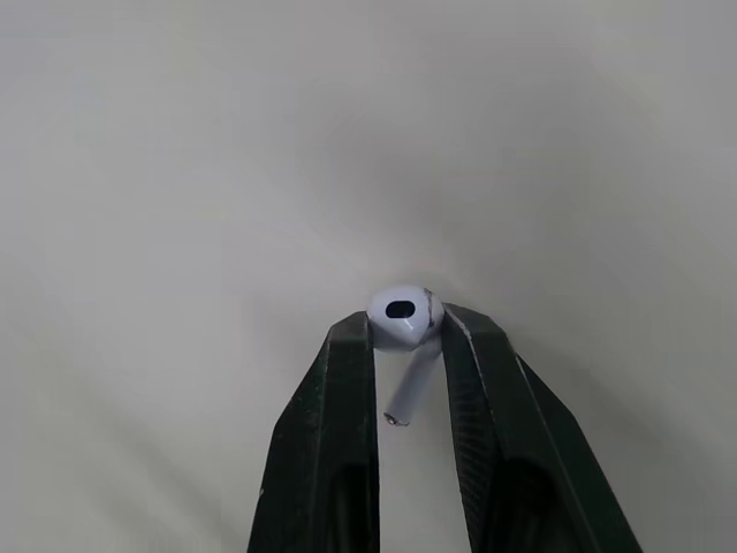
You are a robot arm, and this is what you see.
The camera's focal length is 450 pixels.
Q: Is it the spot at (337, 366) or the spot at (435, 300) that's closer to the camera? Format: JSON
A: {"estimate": "spot at (337, 366)"}
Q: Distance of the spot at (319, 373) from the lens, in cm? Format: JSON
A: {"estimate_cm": 7.5}
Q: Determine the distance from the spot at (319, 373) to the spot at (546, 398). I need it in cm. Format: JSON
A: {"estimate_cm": 3.6}
